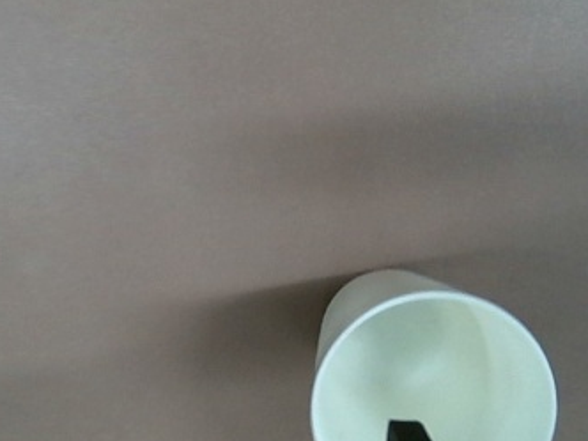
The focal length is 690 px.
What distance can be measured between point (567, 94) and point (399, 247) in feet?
0.311

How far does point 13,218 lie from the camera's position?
0.934ft

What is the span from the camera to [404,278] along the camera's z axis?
0.273 meters

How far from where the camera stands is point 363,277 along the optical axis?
29.5cm

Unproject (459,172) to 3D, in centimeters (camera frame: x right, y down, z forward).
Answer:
(7.0, -2.1, 29.9)

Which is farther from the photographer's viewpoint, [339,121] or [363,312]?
[339,121]

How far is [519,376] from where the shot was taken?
24.7 cm

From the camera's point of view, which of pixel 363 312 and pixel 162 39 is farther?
pixel 162 39

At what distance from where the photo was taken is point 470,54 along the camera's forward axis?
292mm

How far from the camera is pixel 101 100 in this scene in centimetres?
28.1

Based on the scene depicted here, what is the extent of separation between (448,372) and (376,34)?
0.476 ft

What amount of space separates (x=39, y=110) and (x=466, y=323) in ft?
0.650

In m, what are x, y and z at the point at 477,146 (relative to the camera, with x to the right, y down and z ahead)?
(0.077, -0.032, 0.298)

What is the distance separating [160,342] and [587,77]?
0.701ft

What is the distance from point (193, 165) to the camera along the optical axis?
288mm

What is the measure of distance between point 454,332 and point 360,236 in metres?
0.056

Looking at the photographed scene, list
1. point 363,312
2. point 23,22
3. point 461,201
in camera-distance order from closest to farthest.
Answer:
point 363,312 → point 23,22 → point 461,201

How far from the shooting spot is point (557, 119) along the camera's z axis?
29.9 cm

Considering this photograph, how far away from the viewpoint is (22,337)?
29.2cm

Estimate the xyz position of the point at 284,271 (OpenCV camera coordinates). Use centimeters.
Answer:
(-0.5, 2.2, 29.8)

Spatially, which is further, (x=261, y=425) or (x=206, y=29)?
(x=261, y=425)

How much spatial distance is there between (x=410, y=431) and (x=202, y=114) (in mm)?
176

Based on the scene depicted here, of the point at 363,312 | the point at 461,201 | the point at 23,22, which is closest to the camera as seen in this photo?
the point at 363,312
